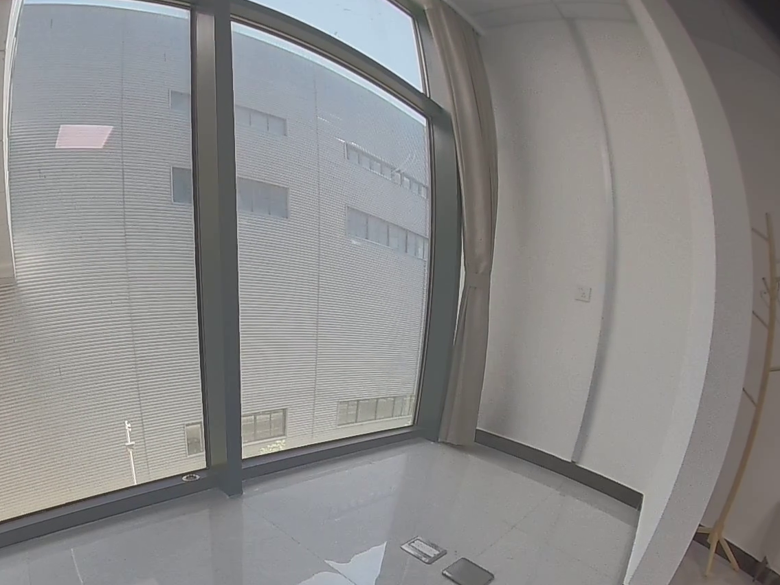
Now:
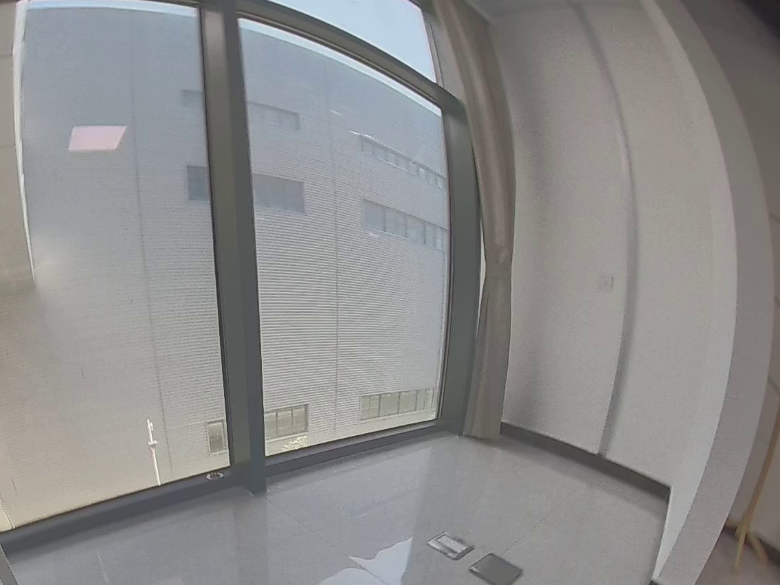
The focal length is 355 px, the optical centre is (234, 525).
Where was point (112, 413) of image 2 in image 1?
[89, 412]
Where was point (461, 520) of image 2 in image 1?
[435, 525]
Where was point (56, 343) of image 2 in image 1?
[35, 340]
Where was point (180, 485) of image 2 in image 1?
[156, 486]
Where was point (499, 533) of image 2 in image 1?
[472, 538]
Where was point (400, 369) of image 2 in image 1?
[378, 375]
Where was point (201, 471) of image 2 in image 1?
[177, 472]
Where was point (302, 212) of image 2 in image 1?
[285, 218]
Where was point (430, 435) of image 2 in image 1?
[406, 441]
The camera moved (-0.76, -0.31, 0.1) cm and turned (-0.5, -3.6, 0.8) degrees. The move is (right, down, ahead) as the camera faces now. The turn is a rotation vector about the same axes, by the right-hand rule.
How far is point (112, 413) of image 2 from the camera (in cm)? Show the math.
Match in image 1: (89, 412)
Lens distortion: too large to triangulate
Depth: about 119.7 cm
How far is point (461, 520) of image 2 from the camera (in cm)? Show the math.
Match in image 1: (435, 525)
Lens distortion: too large to triangulate
Depth: about 114.7 cm
